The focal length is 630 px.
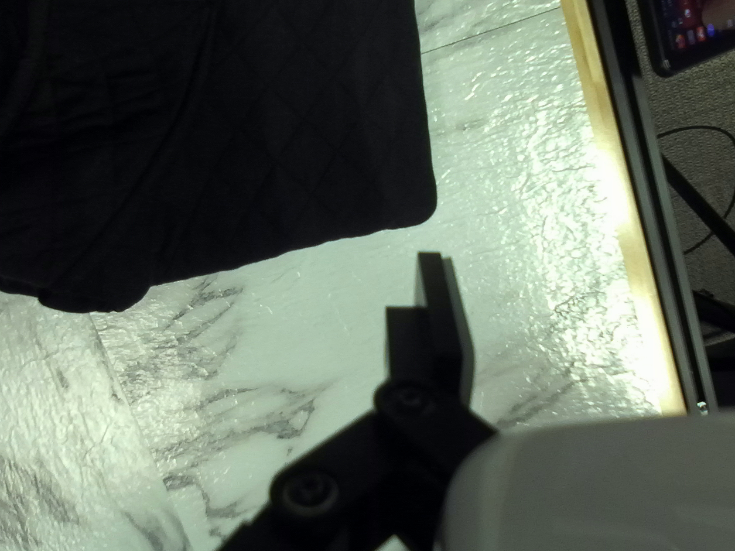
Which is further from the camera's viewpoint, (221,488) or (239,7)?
(221,488)

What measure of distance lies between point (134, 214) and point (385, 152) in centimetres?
13.5

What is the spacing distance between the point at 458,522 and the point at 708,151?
144.9cm

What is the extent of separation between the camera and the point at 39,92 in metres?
0.307

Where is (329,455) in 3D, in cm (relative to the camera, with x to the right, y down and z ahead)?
(-0.6, 2.8, 9.7)

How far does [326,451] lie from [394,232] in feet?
0.909

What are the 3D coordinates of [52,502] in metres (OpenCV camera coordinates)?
(-0.189, 0.136, 0.374)

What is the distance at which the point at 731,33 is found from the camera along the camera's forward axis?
355 mm

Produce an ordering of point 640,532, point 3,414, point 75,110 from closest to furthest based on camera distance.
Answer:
1. point 640,532
2. point 75,110
3. point 3,414

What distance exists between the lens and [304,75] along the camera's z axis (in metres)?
0.331

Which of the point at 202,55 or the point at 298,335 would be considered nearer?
the point at 202,55

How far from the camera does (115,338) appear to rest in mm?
361

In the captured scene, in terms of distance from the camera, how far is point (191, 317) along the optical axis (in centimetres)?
36.4

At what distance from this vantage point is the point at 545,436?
0.246 ft

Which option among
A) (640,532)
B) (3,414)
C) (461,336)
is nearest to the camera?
(640,532)

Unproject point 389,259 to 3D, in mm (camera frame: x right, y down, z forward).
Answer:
(13, -10, 372)

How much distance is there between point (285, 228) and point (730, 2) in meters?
0.275

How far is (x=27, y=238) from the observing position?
1.013 ft

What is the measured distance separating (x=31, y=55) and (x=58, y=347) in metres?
0.158

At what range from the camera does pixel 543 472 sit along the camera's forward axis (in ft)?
0.232

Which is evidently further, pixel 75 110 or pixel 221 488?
pixel 221 488

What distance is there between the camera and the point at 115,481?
14.81 inches

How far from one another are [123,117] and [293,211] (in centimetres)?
9.7
